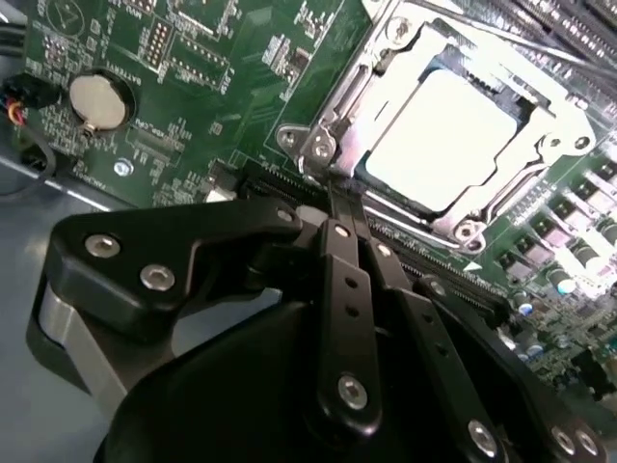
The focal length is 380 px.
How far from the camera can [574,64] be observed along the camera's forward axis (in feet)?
0.410

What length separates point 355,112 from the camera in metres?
0.133

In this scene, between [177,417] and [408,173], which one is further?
[408,173]

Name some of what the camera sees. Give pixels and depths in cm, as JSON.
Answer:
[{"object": "locking lever", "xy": [397, 214], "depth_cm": 15.8}, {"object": "cpu cover", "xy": [555, 145], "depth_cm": 13.7}]

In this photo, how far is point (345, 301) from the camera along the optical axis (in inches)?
3.33

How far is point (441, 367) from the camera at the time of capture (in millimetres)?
78

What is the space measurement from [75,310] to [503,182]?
5.67 inches

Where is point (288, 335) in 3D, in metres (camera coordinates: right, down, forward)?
(-0.004, 0.022, 0.079)

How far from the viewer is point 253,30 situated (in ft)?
0.415

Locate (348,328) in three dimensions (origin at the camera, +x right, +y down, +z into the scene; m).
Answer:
(0.008, 0.020, 0.077)

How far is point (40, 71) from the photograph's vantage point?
13.8 cm

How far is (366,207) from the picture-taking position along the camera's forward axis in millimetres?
159

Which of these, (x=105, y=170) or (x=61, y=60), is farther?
(x=105, y=170)

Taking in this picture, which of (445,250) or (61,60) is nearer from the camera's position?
(61,60)

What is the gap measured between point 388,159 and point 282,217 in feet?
0.171

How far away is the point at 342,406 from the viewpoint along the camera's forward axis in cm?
6.0

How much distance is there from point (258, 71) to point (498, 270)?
137mm

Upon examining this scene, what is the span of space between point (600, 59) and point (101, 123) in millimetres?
174
